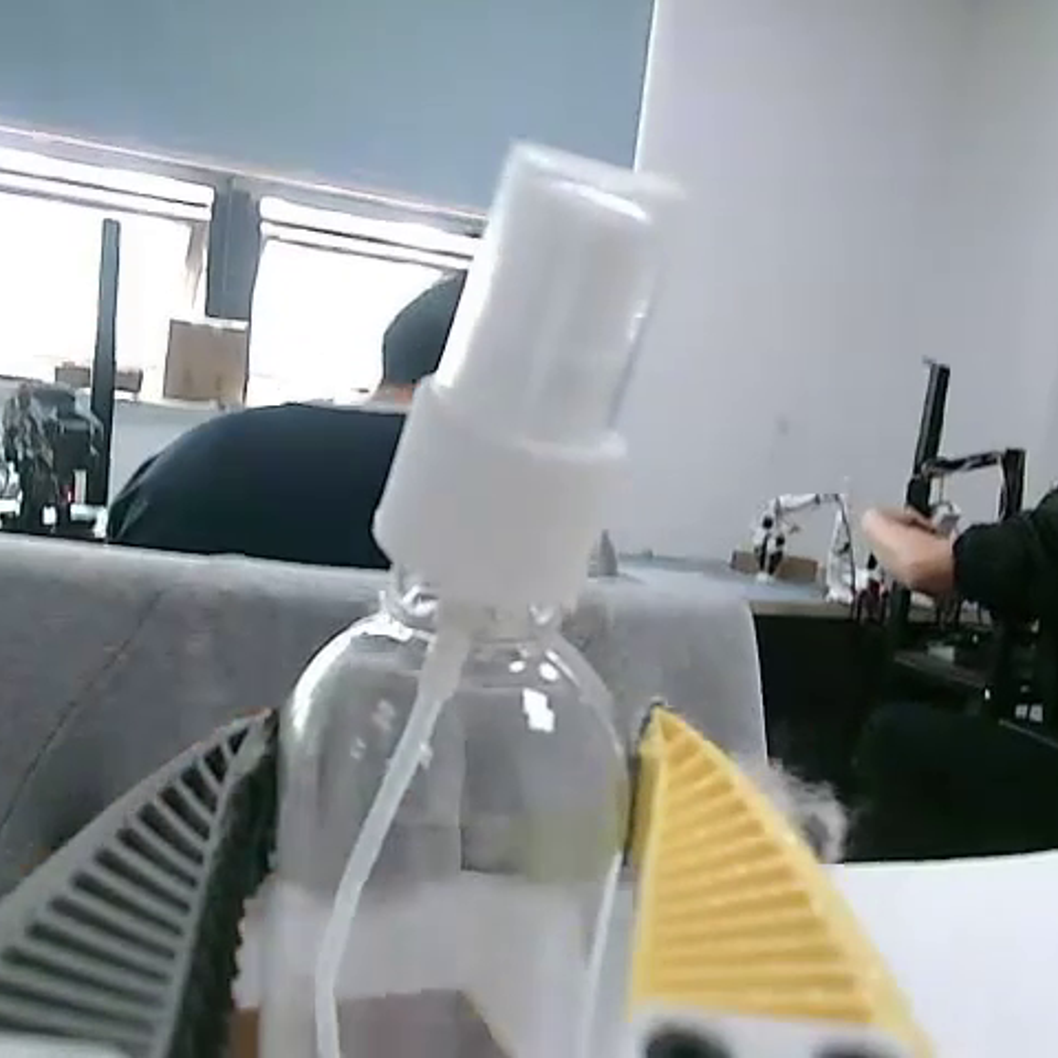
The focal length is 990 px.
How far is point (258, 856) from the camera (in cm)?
10.8
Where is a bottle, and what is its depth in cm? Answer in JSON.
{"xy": [457, 781], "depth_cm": 10.5}
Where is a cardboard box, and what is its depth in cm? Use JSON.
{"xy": [206, 353], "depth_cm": 265.8}
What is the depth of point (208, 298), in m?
2.653
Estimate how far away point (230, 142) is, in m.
2.590
